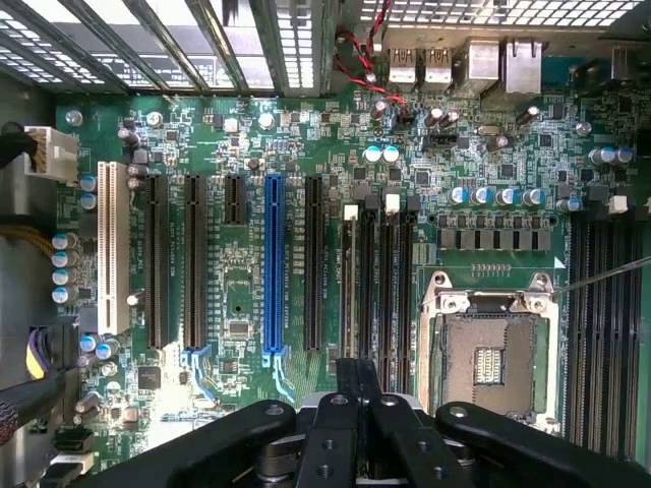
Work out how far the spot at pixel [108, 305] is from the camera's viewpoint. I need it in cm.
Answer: Around 19.7 centimetres.
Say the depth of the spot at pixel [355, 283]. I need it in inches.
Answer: About 8.4 inches from the camera.
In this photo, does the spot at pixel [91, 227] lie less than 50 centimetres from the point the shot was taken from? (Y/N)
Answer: Y
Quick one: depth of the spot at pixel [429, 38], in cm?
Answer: About 18.4 centimetres from the camera.
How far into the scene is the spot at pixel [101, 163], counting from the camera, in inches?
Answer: Its depth is about 7.7 inches.
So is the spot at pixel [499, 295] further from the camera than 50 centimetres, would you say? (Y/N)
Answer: N
